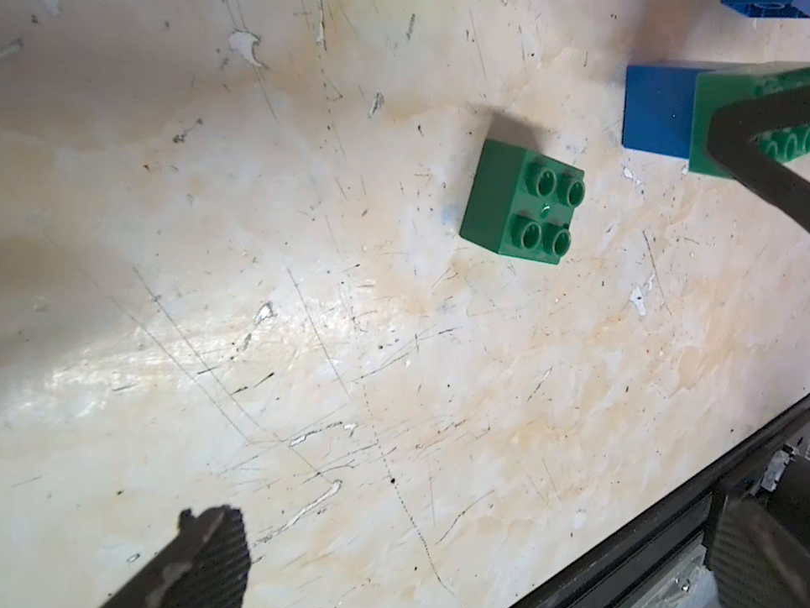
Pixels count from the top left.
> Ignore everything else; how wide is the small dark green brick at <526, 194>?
1.4in
